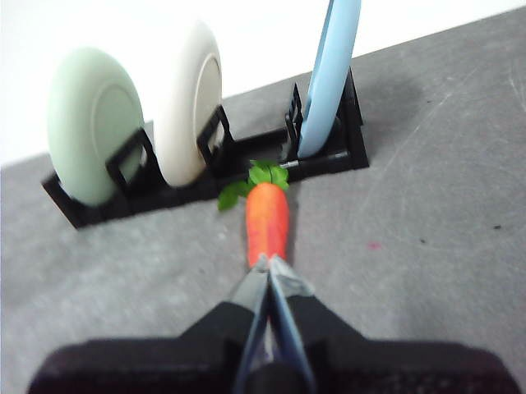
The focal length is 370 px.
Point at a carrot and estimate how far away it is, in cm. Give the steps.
Pixel: (267, 207)
Edge pixels: (246, 224), (288, 224)
Apparent span = 288 − 246 = 42 px
Actual span ≈ 3.7 cm
Distance = focal length × actual span ÷ apparent span = 370 × 3.7 ÷ 42 = 32.6 cm
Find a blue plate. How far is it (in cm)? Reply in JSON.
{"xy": [340, 26], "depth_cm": 30.1}
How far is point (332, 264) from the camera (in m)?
0.30
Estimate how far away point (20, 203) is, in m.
0.68
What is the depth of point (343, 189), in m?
0.38
